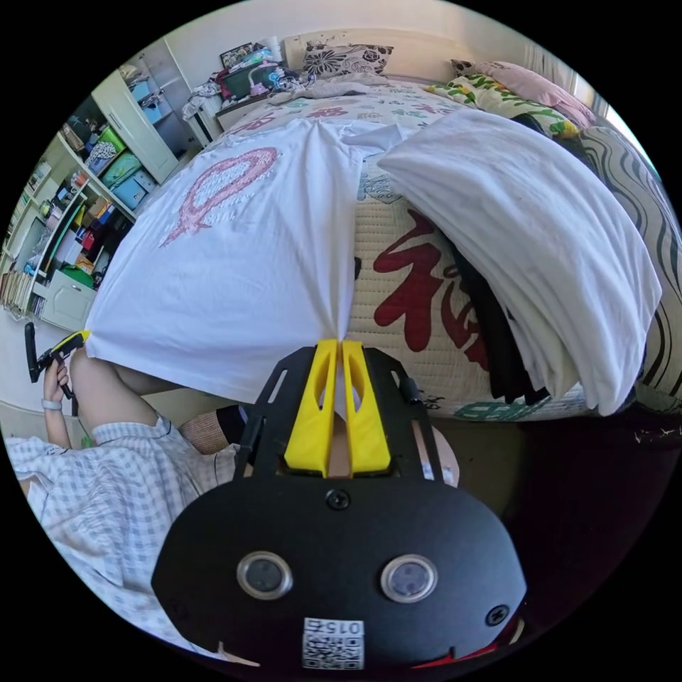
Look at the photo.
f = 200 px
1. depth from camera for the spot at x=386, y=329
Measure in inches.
Looks like 7.3 inches.
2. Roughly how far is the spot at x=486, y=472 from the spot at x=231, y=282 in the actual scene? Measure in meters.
My estimate is 0.900 meters.
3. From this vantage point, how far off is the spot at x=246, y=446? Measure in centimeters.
About 6.2 centimeters from the camera.
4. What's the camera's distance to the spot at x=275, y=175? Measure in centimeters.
It's about 26.0 centimeters away.
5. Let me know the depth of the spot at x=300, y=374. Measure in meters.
About 0.091 meters from the camera.
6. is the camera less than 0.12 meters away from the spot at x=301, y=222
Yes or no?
no
